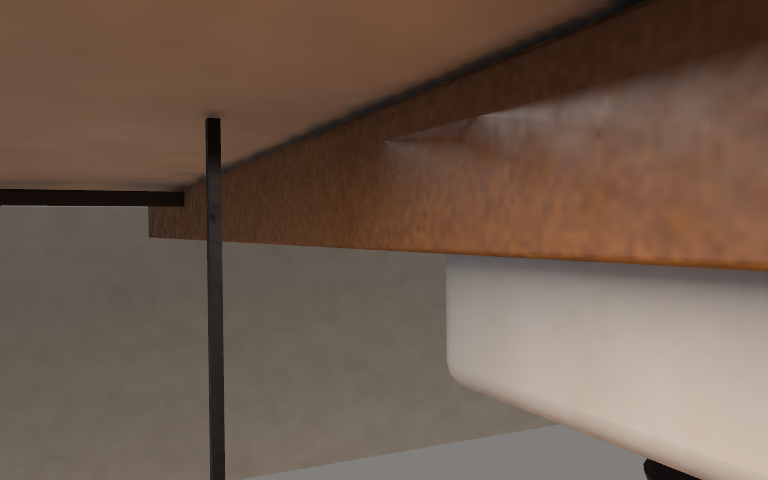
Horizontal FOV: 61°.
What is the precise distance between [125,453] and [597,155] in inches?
312.76

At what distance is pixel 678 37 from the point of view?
574 millimetres

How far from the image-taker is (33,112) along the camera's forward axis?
47.69 inches

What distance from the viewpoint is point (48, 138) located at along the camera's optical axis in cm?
154.4

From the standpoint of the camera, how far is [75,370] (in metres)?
7.259

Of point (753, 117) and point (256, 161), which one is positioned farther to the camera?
point (256, 161)

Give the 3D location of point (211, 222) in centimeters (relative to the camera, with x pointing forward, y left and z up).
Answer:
(123.1, 32.5, 3.3)

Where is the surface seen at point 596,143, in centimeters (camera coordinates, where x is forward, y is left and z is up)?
(66.6, -21.7, 9.8)

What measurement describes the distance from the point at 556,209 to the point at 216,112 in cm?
74.5

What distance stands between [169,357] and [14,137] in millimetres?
6588

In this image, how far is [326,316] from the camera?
8.528m

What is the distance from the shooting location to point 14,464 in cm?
701.3

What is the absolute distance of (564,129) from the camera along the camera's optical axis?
2.326 feet

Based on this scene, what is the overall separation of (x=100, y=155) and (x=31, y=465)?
6.570 meters

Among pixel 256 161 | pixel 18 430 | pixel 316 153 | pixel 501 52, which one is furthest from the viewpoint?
pixel 18 430

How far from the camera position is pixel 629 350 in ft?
2.754

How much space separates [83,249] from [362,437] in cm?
424.6

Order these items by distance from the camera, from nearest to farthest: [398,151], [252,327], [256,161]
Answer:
[398,151]
[256,161]
[252,327]

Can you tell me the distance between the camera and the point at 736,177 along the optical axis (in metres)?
0.526

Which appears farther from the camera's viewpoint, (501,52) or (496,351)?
(496,351)

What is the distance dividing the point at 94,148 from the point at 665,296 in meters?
1.490

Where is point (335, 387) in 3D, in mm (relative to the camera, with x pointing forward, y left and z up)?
(8591, 638, -1939)

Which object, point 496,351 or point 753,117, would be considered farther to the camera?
point 496,351
